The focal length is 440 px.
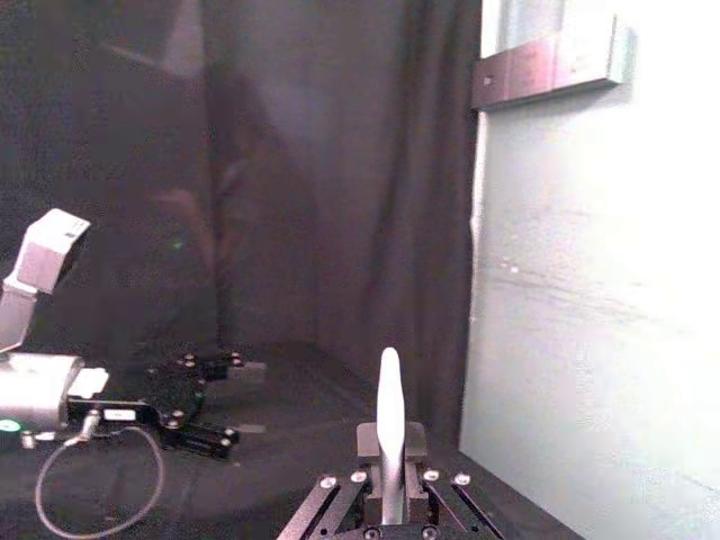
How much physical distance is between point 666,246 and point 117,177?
836 millimetres

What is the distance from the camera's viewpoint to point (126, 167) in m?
0.727

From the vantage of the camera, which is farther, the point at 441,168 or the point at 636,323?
the point at 441,168

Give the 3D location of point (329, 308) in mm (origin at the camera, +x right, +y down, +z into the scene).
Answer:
(-61, 76, 898)

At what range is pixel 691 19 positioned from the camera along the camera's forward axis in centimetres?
57.0

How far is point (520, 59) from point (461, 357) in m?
0.554

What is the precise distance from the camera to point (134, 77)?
70.6 cm

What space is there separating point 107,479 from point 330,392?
1.041 feet

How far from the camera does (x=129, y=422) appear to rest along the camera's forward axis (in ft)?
1.182

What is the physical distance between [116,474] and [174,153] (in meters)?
0.515

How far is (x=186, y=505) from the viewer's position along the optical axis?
401mm

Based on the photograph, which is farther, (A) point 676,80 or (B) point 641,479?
(B) point 641,479

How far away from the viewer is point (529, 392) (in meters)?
0.799

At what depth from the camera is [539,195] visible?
2.525ft

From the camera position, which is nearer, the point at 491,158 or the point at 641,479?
the point at 641,479

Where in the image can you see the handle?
(389, 419)

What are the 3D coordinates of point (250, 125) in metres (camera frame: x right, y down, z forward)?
(-0.194, -0.260, 0.788)

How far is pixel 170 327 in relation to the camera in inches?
31.73
